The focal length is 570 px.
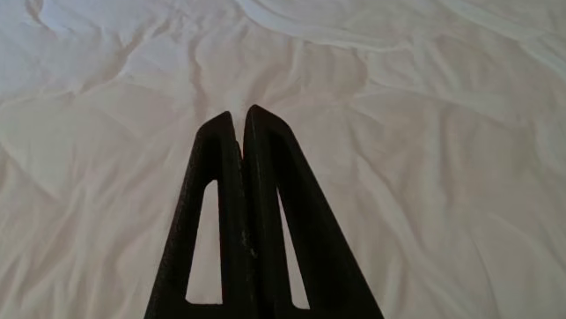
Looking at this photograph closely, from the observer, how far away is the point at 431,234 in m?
0.53

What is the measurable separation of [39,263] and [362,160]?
1.061ft

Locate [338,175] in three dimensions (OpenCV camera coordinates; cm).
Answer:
(5.1, 1.5, 56.4)

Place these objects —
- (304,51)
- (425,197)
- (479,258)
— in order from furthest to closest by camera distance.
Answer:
(304,51), (425,197), (479,258)

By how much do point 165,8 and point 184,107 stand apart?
0.23 meters

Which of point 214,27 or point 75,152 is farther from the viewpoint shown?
point 214,27

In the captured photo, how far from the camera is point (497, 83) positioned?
696 millimetres

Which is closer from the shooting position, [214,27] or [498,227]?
[498,227]

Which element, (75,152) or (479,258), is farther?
(75,152)

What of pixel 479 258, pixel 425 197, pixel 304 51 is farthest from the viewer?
pixel 304 51

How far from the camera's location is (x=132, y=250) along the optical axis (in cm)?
48.1

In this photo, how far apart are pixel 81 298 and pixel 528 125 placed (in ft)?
1.60

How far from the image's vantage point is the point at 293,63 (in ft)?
2.31

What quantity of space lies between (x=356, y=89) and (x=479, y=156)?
0.15 metres

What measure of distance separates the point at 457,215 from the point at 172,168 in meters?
0.27

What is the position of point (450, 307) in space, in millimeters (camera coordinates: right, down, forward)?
(133, 120, 487)

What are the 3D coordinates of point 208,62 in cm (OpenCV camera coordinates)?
(-9.3, -12.0, 69.1)

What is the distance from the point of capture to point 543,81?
0.70m

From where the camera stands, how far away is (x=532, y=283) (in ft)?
1.65

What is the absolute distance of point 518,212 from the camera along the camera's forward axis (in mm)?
551

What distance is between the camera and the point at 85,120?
597 mm

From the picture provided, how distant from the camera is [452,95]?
2.213 ft

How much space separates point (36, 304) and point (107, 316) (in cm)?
6.2
